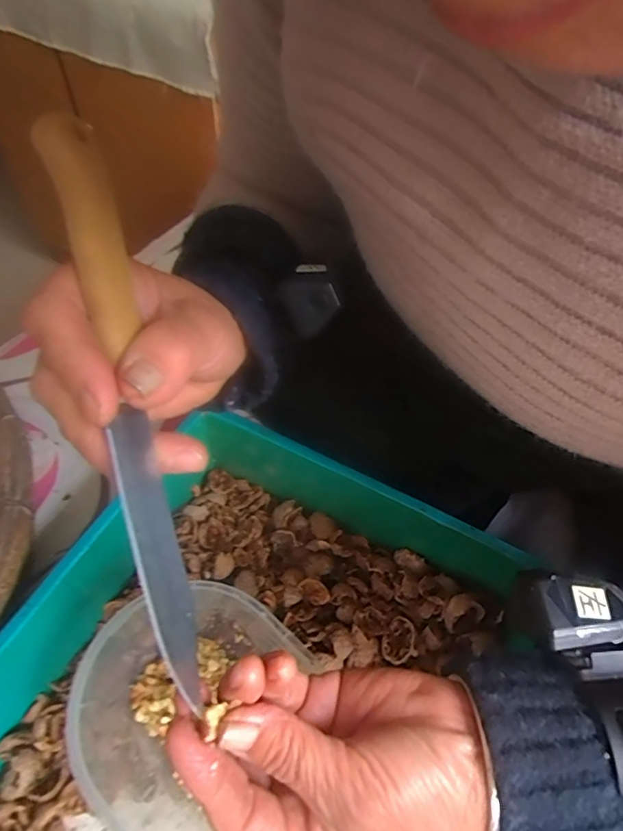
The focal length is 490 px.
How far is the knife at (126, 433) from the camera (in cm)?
16.8
